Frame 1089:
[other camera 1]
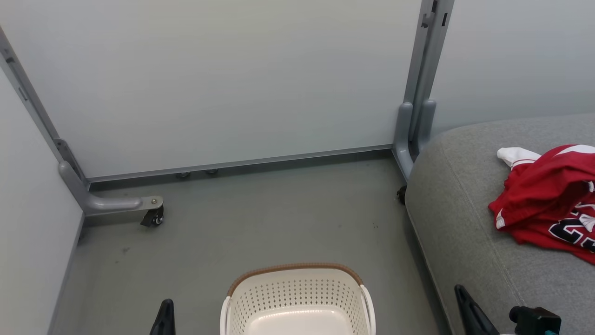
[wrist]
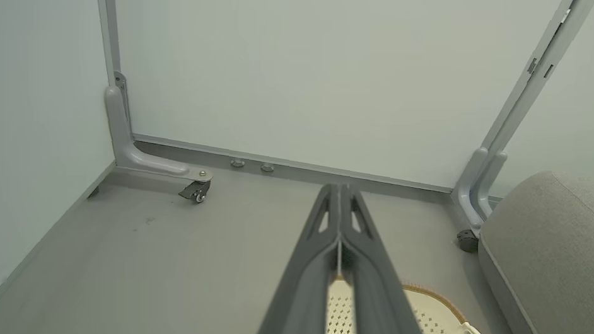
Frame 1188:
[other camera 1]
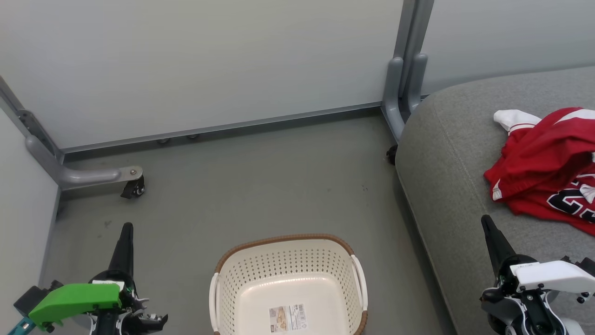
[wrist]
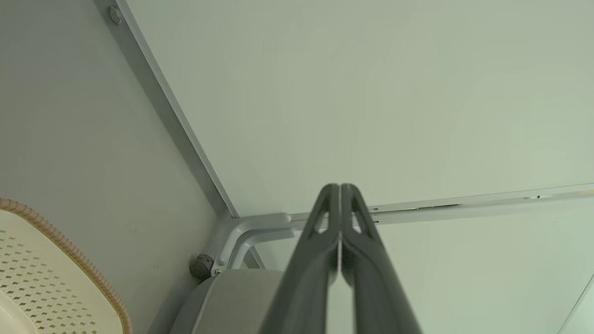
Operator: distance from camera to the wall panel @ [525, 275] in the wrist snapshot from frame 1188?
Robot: Approx. 92.7 cm.
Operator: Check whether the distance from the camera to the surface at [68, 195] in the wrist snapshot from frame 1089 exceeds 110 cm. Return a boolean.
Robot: False
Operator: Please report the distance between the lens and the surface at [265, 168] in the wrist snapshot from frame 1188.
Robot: Approx. 80.9 cm.
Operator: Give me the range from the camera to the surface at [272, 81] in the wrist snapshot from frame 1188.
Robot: Approx. 66.2 cm.
